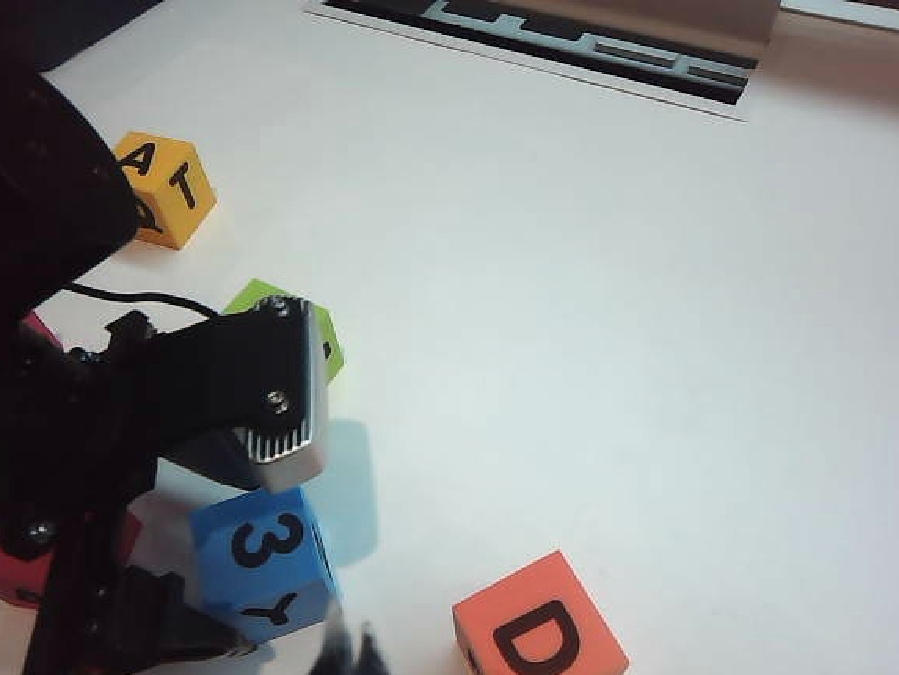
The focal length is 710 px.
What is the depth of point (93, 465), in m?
0.235
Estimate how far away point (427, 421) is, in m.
0.395
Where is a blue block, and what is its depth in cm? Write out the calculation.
Pixel: (265, 580)
Opposite edges: (240, 497), (279, 634)
Apparent span = √((279 - 240)² + (634 - 497)²) = 142 px
Physical span ≈ 6.5 cm
Distance from the camera = focal length × physical span / apparent span = 710 × 6.5 / 142 = 32.5 cm
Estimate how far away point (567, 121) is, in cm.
53.3
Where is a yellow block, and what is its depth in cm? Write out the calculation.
Pixel: (165, 173)
Opposite edges: (154, 136), (183, 245)
Apparent span = √((183 - 154)² + (245 - 136)²) = 113 px
Physical span ≈ 7.3 cm
Distance from the camera = focal length × physical span / apparent span = 710 × 7.3 / 113 = 45.9 cm
